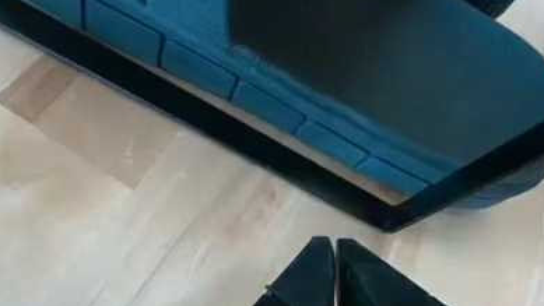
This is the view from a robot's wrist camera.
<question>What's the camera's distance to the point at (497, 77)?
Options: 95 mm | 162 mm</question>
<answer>162 mm</answer>
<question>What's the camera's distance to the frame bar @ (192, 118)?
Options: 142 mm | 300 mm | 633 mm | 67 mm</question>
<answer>142 mm</answer>
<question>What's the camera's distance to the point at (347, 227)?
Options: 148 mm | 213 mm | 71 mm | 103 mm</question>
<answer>148 mm</answer>
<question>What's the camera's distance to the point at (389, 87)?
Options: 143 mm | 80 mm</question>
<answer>143 mm</answer>
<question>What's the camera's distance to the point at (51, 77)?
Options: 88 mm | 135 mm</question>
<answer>135 mm</answer>
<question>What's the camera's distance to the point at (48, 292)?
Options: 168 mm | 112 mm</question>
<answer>112 mm</answer>
